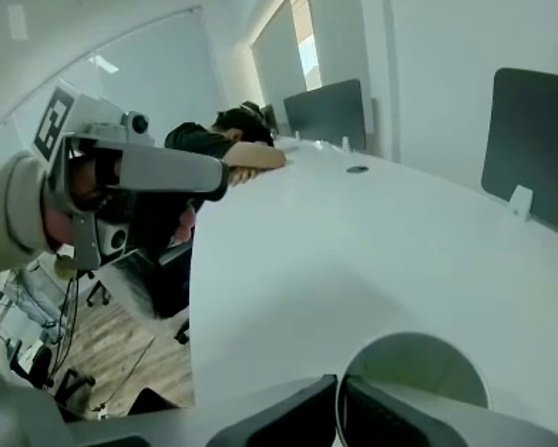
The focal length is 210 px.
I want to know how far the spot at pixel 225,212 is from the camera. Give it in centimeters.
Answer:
62 cm.
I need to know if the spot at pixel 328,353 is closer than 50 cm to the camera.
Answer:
Yes.
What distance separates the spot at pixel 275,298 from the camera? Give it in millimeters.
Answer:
282 mm.
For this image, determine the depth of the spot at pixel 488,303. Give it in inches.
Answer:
6 in.
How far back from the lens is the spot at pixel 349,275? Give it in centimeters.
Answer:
27 cm.
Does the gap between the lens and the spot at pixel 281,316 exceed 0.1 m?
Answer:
Yes.
